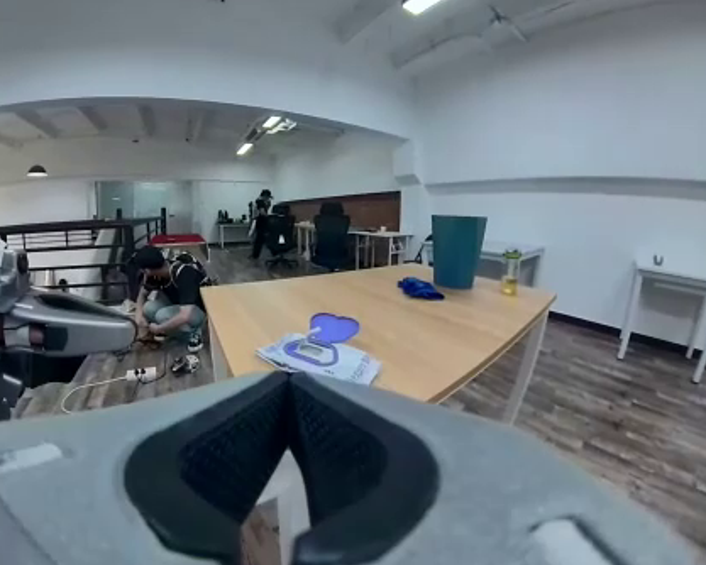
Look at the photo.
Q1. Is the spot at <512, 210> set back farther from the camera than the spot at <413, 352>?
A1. yes

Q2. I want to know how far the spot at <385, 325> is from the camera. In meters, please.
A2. 0.663

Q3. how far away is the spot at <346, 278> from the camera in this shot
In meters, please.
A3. 1.103

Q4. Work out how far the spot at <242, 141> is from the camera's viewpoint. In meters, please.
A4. 4.487

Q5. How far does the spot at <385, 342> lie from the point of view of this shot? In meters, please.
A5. 0.574

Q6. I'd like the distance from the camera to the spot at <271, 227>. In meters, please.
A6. 4.044

